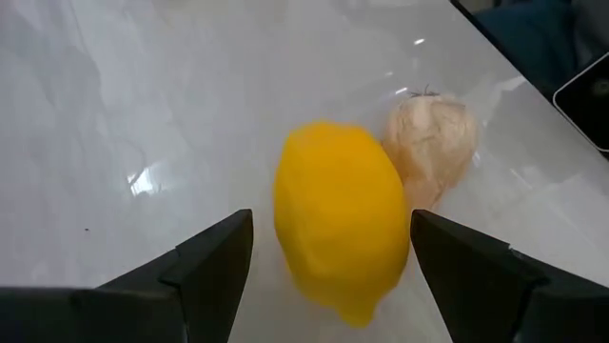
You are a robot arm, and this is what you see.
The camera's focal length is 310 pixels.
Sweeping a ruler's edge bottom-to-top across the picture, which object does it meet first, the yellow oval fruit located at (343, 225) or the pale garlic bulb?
the yellow oval fruit
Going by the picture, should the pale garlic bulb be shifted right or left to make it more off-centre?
right
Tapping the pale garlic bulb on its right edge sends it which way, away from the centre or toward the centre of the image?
toward the centre
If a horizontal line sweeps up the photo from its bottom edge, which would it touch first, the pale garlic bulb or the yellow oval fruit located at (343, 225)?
the yellow oval fruit
